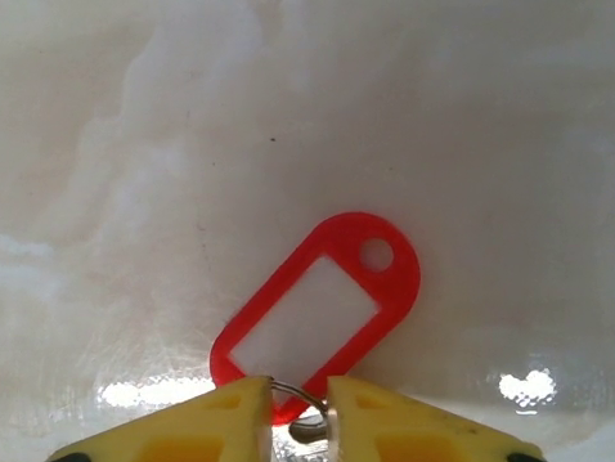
**Question:** What's the camera depth reading for the red key at [317, 313]?
**Answer:** 3.8 in

**Question:** What's the length of the vector from the surface at [610, 53] to the red key at [317, 313]?
**Answer:** 2.6 in

**Question:** how far away is the surface at [54, 288] from the camera in this shot
**Answer:** 4.2 in

